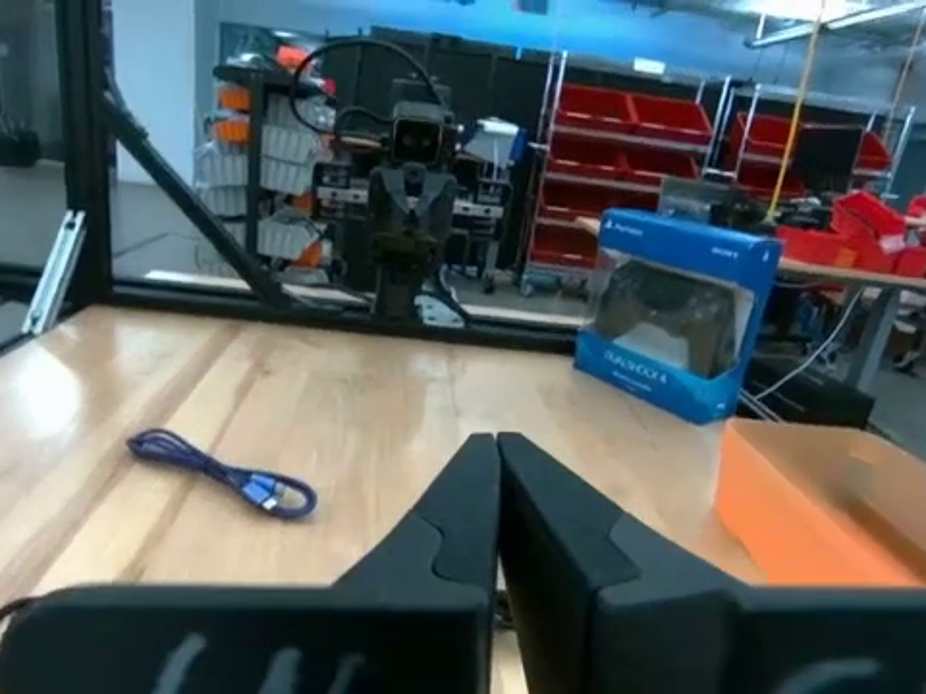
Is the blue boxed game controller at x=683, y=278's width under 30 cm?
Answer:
yep
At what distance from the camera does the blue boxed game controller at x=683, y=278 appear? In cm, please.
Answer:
61.3 cm
